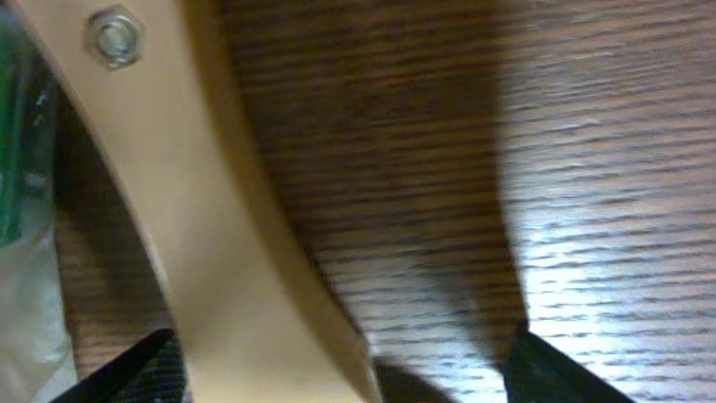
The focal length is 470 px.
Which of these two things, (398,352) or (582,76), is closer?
(582,76)

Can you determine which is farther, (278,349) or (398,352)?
(398,352)

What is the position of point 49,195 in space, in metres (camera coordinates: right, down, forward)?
(-0.059, -0.001, 0.085)

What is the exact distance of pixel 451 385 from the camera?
4.07 inches

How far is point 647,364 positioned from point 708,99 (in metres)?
0.06

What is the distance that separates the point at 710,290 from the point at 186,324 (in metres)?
0.10

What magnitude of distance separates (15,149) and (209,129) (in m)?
0.04

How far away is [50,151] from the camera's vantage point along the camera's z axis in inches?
3.23

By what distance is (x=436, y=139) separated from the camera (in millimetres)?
82

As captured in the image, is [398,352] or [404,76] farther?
[398,352]

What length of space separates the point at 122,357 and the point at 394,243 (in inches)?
2.04

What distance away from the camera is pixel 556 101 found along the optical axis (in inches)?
3.14

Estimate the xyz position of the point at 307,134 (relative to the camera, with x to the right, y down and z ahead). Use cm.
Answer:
(-0.9, -1.2, 8.2)

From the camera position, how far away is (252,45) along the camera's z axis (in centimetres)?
7.6

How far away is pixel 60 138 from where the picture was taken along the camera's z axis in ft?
0.27

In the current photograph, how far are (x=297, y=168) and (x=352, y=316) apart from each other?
0.110 feet

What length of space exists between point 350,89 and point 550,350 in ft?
0.19

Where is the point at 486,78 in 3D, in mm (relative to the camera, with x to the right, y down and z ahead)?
(21, -21, 78)

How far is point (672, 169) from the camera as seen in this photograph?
0.276 feet

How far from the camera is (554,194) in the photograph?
86mm

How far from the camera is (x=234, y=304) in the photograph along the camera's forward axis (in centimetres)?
6.9
